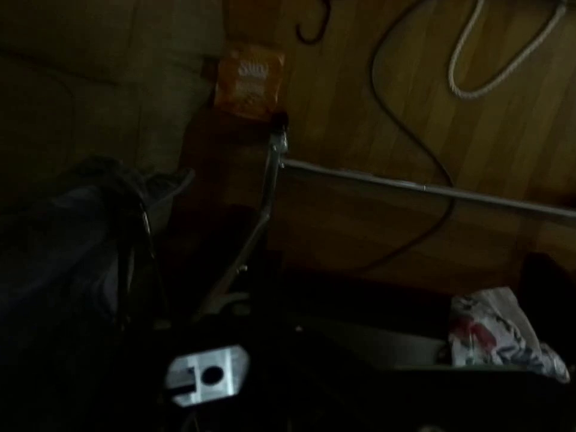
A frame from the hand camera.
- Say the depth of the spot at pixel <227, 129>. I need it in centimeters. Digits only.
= 95.3
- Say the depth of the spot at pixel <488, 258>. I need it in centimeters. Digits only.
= 98.5
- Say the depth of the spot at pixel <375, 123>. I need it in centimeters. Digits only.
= 92.4
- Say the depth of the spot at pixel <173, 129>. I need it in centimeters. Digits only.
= 78.6
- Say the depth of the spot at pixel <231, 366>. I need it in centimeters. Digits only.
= 11.7
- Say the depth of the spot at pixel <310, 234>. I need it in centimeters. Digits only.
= 101.7
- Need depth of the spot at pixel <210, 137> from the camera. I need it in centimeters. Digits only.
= 96.4
